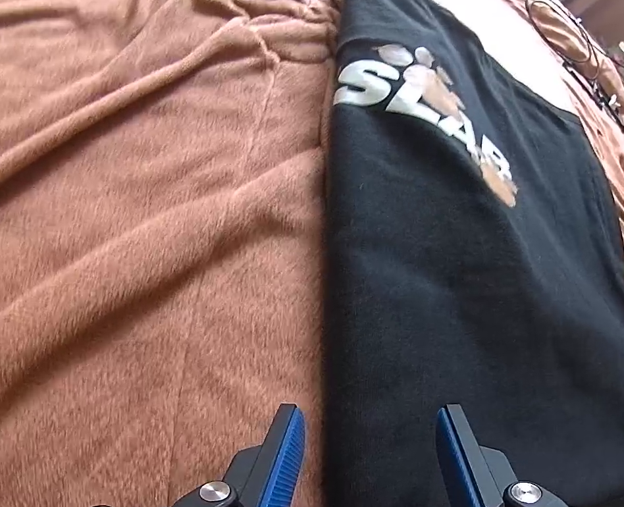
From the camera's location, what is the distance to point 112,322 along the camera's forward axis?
4.18 inches

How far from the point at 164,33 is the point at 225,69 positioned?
38mm

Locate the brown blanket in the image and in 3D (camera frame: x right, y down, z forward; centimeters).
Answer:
[87, 195], at (-7.4, -2.1, 11.9)

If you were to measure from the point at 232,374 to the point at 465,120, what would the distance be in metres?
0.171

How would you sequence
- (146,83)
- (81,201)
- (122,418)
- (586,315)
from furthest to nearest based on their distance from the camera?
(586,315) → (146,83) → (81,201) → (122,418)

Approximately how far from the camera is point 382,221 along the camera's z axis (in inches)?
5.90

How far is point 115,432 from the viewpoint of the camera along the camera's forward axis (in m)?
0.094

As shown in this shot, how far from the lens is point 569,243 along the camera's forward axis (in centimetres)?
20.9

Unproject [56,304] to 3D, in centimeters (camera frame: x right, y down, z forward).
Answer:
(-7.3, 1.2, 9.8)

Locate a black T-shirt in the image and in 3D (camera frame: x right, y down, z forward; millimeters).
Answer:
(469,274), at (62, 7, 152)

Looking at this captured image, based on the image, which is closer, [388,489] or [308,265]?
[388,489]

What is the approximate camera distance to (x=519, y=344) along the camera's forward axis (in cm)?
14.7

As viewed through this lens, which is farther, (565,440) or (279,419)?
(565,440)

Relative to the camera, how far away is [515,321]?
0.150 meters

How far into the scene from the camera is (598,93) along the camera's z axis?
569mm

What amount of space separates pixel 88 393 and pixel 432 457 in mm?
108

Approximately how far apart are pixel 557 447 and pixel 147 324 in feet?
0.537

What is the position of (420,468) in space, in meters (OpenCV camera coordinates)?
(0.034, 0.068, 0.112)

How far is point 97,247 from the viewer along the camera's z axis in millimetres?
112
